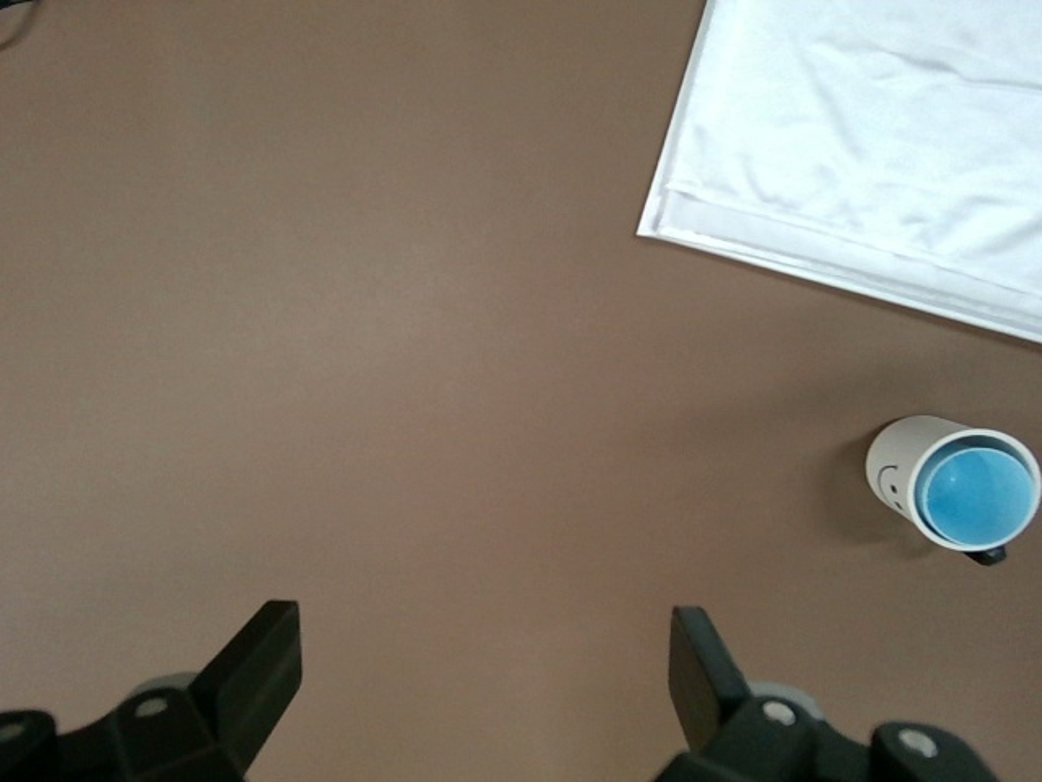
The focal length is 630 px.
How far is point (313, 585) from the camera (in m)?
0.624
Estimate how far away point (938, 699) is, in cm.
58.4
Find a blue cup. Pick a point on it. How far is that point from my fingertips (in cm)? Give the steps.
Where the fingertips would meet: at (486, 636), depth ≈ 16.4 cm
Blue cup: at (974, 489), depth ≈ 48.4 cm
Forward = object depth - fingertip depth = 48.4 - 16.4 = 32.0 cm
Right of the fingertips ≈ 35.7 cm
Down from the fingertips ≈ 0.9 cm
Straight-line distance = sqrt(forward^2 + right^2 + down^2) = sqrt(32.0^2 + 35.7^2 + 0.9^2) = 48.0 cm
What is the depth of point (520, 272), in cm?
56.2
